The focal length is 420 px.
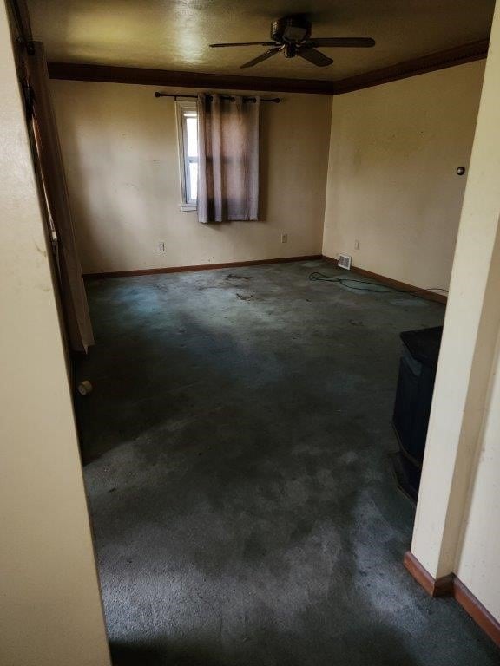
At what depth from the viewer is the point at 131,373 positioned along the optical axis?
9.82 ft

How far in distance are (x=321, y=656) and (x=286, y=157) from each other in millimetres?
5716

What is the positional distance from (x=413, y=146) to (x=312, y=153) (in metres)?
1.69

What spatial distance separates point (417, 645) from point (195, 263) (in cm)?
511

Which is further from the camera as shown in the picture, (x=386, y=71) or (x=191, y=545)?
(x=386, y=71)

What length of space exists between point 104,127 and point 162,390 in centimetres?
369

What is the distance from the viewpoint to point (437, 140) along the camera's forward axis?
431 centimetres

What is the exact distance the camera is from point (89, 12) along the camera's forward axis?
2979mm

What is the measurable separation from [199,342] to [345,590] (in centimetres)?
237

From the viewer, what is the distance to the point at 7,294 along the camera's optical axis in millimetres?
637

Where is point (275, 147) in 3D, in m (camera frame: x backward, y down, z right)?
(-5.70, -2.54, 0.35)

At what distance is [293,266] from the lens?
20.0 feet

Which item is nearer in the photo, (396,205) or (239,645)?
(239,645)

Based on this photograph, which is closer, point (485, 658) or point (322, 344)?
point (485, 658)

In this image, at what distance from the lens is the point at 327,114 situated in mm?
5836

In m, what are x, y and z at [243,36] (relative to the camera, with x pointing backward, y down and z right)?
(-3.58, -2.55, -0.06)

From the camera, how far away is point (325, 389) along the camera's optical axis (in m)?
2.78

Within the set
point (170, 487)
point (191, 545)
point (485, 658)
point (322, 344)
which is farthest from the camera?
point (322, 344)

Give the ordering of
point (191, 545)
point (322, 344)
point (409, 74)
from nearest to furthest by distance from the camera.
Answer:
point (191, 545) < point (322, 344) < point (409, 74)

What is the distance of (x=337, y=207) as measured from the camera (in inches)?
237

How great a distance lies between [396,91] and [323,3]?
2.22 meters

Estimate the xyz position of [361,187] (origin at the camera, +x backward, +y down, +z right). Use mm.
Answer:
(-5477, -1918, 1472)

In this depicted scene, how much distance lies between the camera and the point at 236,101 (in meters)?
5.18
